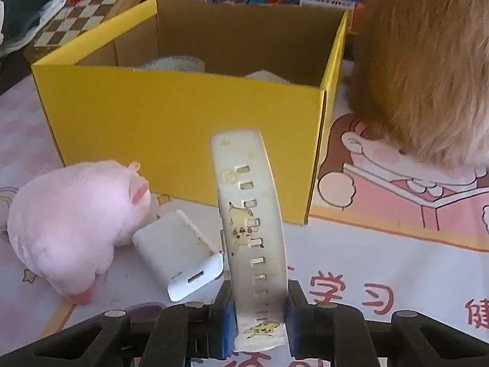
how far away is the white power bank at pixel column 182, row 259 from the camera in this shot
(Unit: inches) 8.9in
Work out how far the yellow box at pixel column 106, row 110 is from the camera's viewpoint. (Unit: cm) 25.0cm
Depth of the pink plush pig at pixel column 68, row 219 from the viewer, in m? 0.199m
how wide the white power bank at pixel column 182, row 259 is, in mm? 42mm
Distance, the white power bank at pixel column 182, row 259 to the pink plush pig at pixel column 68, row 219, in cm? 7.6cm
